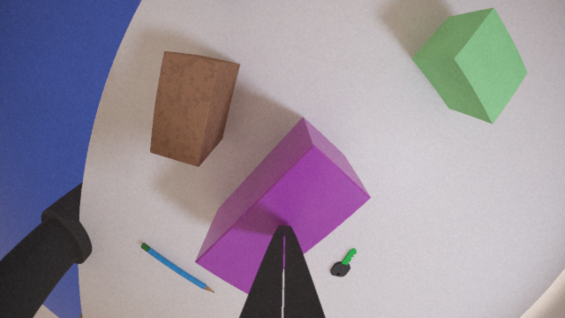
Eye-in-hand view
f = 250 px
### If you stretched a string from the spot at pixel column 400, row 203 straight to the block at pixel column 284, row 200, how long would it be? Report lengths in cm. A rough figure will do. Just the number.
14

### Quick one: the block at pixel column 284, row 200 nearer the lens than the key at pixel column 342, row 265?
Yes

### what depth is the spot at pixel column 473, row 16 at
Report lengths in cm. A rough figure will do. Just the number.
12

